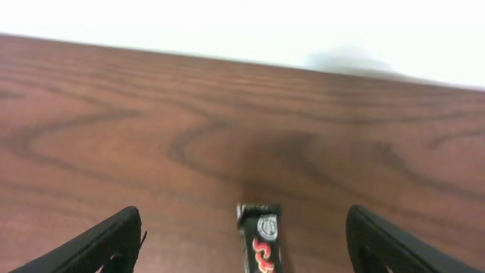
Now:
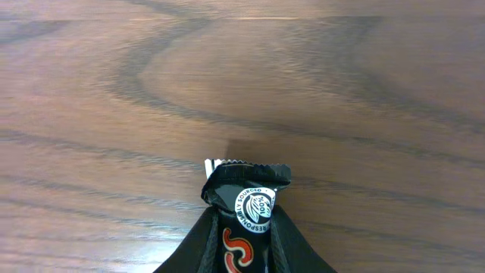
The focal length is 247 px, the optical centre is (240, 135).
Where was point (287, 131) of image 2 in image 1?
[264, 189]
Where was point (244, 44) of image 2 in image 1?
[244, 139]
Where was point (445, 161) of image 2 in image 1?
[344, 211]
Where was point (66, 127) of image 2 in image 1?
[133, 174]
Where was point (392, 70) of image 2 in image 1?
[320, 161]
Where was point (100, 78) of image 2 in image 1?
[158, 147]
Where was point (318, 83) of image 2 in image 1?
[282, 164]
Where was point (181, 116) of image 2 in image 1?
[205, 175]
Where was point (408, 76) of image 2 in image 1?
[328, 165]
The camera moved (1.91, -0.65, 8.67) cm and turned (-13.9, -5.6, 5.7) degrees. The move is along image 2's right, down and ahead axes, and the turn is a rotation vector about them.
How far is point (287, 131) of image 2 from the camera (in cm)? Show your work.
In image 1: (264, 189)
Lens distortion: small
Corrected for the turn = (264, 189) rotated by (13.9, 5.6, -5.7) degrees = (290, 125)
Disparity in y = 125 − 131 = -6 px, too small to triangulate
Depth ≈ 10.3 cm
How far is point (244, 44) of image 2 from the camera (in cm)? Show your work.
In image 1: (244, 139)
Lens distortion: small
Corrected for the turn = (244, 139) rotated by (13.9, 5.6, -5.7) degrees = (266, 76)
Disparity in y = 76 − 44 = 32 px
Pixels from centre = 76 − 135 = -59 px
Depth = (focal length × move down − pixels from centre × move ahead) ÷ disparity = (247 × (-0.65) − (-59) × 8.67) ÷ 32 = (-160.55 − (-511.53)) ÷ 32 = 350.98 ÷ 32 = 11.0 cm
